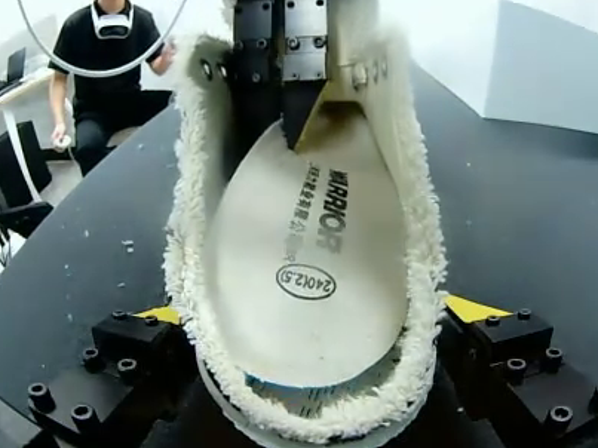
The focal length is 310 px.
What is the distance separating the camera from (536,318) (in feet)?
0.217

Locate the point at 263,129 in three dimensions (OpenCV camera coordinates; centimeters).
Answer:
(-1.8, -4.7, 15.1)

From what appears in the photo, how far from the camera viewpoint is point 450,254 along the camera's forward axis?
0.148 meters

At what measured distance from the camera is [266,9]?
0.423 ft

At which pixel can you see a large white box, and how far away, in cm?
[545,58], 23.8 cm

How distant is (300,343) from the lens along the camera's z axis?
3.31 inches

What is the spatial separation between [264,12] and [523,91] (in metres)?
0.316

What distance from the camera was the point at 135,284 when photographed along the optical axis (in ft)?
0.462

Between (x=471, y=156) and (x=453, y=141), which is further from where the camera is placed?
(x=453, y=141)

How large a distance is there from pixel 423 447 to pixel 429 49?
534mm

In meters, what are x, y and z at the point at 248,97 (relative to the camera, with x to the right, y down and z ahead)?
(-0.026, -0.062, 0.146)

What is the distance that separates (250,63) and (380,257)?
0.362ft

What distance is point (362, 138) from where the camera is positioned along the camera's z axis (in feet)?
0.464

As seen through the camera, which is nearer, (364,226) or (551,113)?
(364,226)

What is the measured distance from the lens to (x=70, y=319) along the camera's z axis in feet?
0.395

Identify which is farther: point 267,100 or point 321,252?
point 267,100

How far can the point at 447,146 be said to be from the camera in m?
0.242

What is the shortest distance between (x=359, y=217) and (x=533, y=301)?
0.324 ft

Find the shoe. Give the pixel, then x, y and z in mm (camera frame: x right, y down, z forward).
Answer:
(309, 402), at (2, 45, 70)
